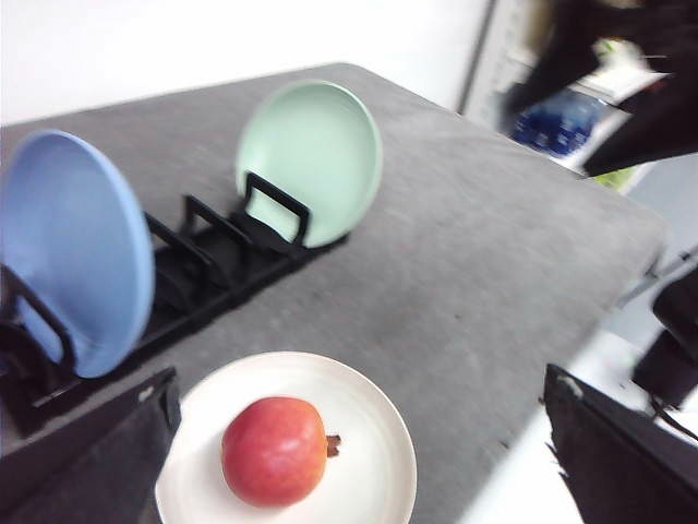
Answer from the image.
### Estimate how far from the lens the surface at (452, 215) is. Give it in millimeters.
About 760 mm

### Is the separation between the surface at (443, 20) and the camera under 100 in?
Yes

